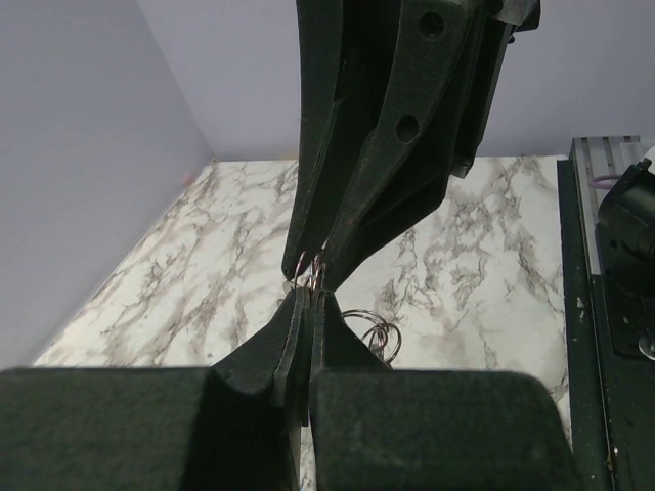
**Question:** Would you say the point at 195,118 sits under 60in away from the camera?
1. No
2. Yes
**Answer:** 2

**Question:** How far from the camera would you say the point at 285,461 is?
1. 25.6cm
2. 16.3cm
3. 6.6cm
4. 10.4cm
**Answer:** 3

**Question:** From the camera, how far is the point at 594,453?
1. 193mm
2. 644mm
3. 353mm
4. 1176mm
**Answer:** 3

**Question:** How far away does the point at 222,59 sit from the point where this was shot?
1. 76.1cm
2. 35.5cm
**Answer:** 1

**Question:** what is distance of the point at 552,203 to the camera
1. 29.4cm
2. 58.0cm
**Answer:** 2

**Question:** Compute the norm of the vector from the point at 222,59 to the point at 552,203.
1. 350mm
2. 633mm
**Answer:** 2

